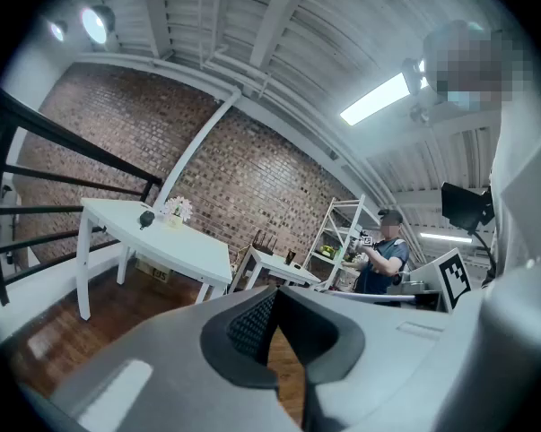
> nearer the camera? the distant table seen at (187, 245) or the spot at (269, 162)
The distant table seen at (187, 245)
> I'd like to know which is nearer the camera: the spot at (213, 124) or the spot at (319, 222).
The spot at (213, 124)
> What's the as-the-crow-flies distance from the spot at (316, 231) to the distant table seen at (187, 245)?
1.86 meters
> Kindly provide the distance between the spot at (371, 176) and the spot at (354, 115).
1.49 meters
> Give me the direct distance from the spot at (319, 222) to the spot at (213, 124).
2.06 meters
